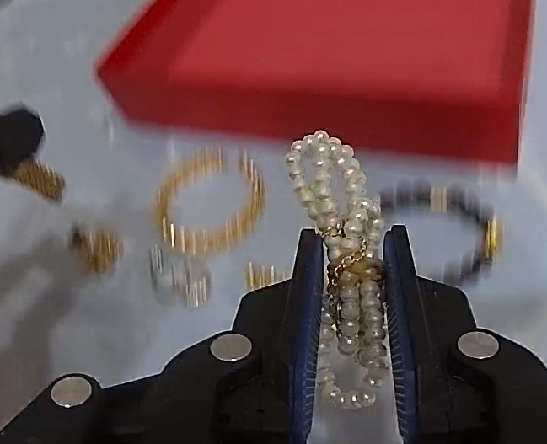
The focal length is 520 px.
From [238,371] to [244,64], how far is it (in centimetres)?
27.6

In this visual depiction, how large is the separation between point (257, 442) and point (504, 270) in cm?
15.7

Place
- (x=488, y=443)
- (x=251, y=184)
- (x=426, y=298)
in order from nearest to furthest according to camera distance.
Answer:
(x=488, y=443) < (x=426, y=298) < (x=251, y=184)

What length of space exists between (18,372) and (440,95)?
0.820ft

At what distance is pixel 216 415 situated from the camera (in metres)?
0.074

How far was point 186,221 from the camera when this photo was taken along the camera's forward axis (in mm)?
270

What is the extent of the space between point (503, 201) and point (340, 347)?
5.12 inches

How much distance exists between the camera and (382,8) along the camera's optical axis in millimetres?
316

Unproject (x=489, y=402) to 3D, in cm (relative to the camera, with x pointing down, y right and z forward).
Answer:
(2.9, 3.1, 7.1)

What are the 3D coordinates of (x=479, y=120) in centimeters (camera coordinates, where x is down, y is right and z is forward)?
(-3.9, 8.1, 19.2)

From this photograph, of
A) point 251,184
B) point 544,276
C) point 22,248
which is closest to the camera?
point 544,276

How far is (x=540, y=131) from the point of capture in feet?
0.742

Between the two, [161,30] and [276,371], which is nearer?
[276,371]

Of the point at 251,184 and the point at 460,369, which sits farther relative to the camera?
the point at 251,184

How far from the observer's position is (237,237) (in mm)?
253

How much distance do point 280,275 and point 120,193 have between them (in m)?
0.119

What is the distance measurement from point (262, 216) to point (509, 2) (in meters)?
0.203

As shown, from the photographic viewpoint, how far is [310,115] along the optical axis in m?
0.231

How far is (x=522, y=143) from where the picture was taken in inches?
8.94

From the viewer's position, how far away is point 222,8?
378mm

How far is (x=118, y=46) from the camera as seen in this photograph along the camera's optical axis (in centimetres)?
30.4

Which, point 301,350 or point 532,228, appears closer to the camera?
point 301,350

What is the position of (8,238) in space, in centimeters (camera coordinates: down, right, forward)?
(1.8, -17.3, 31.0)
